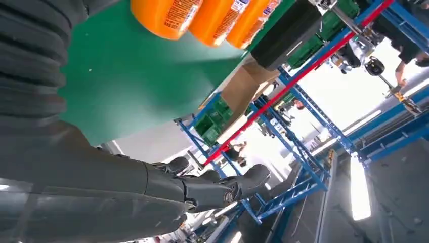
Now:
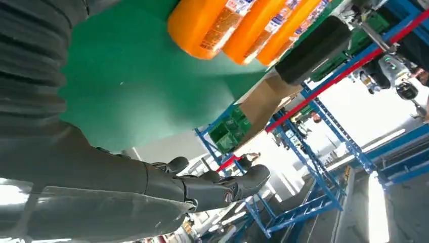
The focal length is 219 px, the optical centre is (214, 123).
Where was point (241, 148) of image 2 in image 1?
[223, 134]
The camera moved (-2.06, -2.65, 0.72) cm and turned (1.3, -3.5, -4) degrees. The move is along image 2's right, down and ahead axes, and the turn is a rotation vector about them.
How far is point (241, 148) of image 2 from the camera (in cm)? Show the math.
Same point in image 1: (223, 134)
Lens distortion: small
Without the rotation = (223, 134) rotated by (-1.3, 3.5, 4) degrees = (235, 140)
Parallax in y = 140 − 148 = -8 px, too small to triangulate
Depth by eye ≈ 82.4 cm
